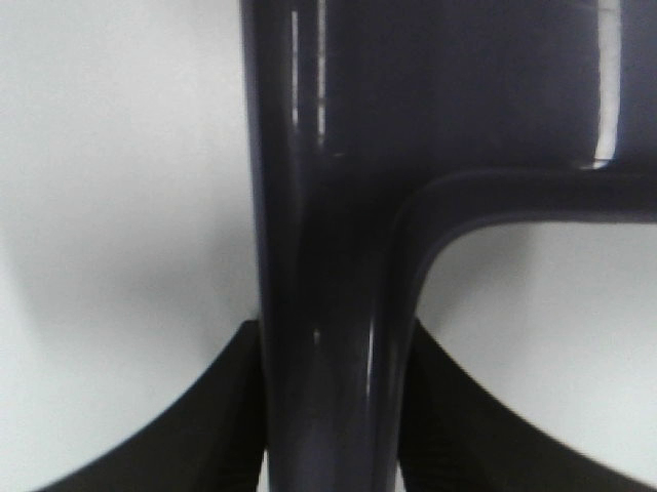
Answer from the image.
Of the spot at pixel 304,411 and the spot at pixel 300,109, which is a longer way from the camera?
The spot at pixel 304,411

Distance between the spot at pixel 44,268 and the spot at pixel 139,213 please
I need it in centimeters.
Roughly 2.8 cm

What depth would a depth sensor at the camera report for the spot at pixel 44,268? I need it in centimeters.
Roughly 11.9 cm

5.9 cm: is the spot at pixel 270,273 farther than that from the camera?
Yes

